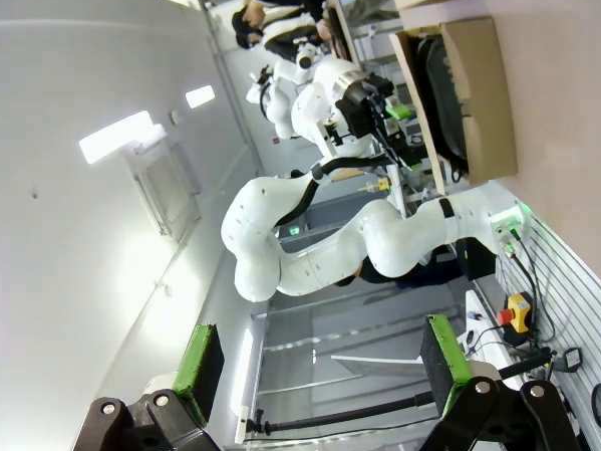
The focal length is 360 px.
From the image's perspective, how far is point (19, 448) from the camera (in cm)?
103.0

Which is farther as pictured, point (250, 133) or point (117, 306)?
point (250, 133)

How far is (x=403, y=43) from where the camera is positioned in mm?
592

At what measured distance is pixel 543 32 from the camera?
0.301 meters

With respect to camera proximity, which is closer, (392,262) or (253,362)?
(392,262)

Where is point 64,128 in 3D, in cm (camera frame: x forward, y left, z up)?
(190.3, 147.1, 62.0)

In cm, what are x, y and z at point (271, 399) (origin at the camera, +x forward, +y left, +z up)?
(337.9, 29.1, -173.6)

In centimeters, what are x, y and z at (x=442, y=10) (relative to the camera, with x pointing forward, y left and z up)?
(55.3, -25.9, 39.3)

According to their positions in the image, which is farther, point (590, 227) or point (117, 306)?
point (117, 306)

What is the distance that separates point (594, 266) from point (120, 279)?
2.375 m

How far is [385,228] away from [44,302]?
1675 mm

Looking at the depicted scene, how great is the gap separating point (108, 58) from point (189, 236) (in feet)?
5.625

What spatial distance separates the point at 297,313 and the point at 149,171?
2419 millimetres

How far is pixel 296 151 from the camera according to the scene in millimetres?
5751

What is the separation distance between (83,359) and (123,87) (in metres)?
2.145

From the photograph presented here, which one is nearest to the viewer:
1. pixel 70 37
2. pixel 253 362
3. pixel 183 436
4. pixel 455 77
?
pixel 183 436

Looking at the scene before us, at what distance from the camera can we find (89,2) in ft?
7.439

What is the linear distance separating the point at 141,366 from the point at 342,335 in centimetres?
237.7

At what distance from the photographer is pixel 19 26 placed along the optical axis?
1511 mm

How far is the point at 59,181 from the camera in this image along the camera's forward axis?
1795 mm

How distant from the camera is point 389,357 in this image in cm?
357.4

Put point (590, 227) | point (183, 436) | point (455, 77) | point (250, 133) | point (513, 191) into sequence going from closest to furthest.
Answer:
1. point (183, 436)
2. point (590, 227)
3. point (455, 77)
4. point (513, 191)
5. point (250, 133)

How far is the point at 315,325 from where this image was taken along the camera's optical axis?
13.409ft
